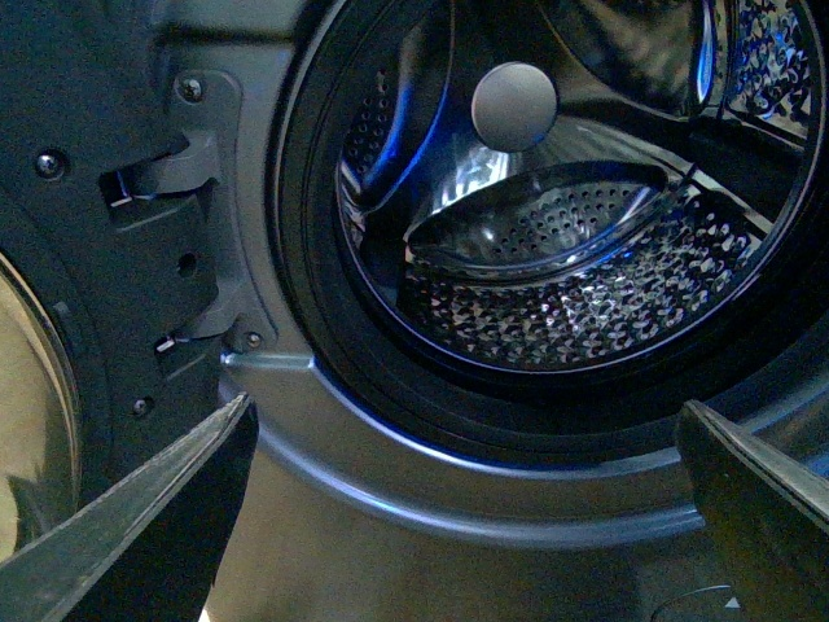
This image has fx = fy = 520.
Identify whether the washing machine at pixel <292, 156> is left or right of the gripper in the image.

left

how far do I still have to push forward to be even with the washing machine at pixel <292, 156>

198 millimeters

